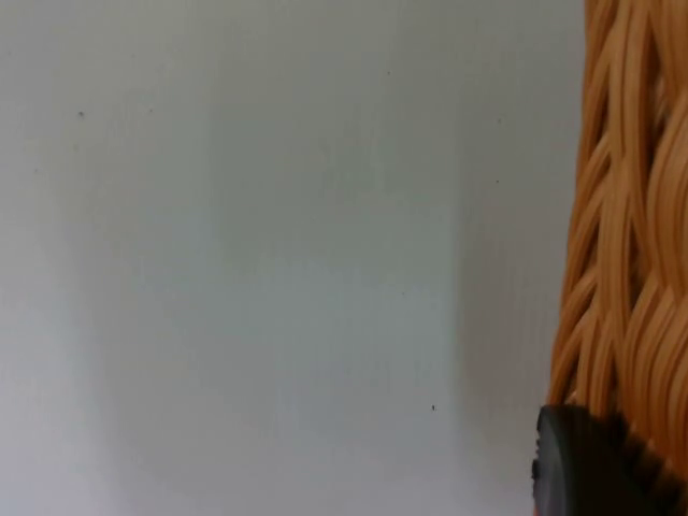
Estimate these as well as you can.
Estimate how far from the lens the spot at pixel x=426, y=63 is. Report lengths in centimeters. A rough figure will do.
23 centimeters
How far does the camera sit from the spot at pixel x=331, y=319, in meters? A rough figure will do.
0.23 meters
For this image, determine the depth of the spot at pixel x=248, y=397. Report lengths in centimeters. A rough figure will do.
23 centimeters
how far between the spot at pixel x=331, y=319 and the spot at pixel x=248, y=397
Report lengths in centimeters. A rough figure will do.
4 centimeters
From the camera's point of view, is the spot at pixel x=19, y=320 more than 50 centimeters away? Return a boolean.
False
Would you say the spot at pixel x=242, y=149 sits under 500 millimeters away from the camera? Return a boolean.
True
